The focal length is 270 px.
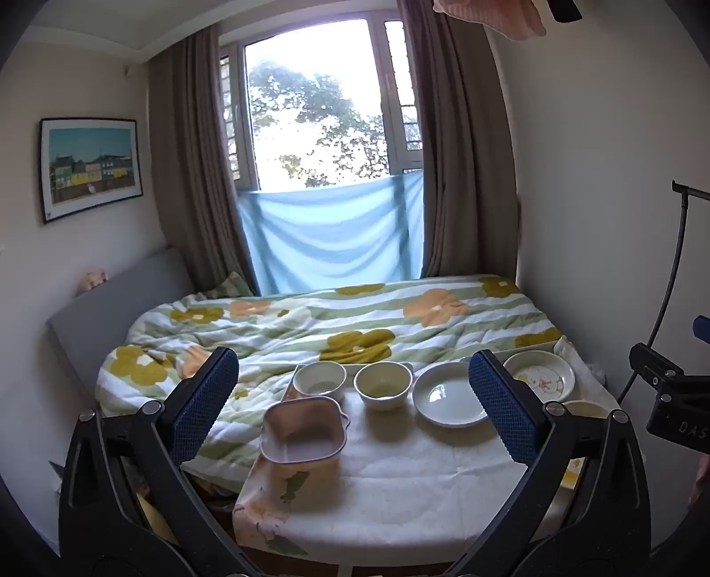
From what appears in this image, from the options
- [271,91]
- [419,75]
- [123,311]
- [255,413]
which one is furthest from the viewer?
[271,91]

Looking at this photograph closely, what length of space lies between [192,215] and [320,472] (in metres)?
1.595

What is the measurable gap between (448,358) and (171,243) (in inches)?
65.45

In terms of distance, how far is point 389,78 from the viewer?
1.278 metres

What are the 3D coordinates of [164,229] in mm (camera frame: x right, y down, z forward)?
(-1209, -270, 1404)

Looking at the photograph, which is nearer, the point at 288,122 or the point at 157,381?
the point at 157,381

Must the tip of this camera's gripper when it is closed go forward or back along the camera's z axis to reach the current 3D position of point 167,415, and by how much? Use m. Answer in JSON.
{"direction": "back", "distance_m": 0.070}

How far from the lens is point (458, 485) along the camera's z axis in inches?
11.09

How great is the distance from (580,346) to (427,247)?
0.924m

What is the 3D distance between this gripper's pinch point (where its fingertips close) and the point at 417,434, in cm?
36.9

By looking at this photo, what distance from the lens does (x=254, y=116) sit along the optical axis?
1.403m

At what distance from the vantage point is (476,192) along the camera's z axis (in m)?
1.311

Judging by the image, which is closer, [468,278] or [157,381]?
[157,381]

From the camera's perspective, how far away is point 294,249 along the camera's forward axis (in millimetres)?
1626

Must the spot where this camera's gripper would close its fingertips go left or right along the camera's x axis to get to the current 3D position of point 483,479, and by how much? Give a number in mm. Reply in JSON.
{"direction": "right", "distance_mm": 184}

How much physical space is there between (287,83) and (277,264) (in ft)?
3.767

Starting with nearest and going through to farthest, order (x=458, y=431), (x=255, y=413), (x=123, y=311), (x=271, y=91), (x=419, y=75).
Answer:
(x=458, y=431) → (x=255, y=413) → (x=123, y=311) → (x=419, y=75) → (x=271, y=91)

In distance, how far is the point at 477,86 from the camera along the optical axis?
1073 mm

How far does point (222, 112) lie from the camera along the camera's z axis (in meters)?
1.260

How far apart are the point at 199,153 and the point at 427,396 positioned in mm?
1620

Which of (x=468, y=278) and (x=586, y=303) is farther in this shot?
(x=468, y=278)

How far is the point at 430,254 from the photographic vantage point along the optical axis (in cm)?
144.3

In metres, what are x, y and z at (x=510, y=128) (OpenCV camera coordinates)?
(0.805, -0.754, 1.118)

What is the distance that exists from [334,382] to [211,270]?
1366mm

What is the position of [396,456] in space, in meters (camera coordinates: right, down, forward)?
(0.064, 0.289, 0.357)

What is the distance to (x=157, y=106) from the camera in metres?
1.122

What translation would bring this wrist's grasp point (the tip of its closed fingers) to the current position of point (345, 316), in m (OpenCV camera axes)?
(-0.044, 0.152, 1.024)
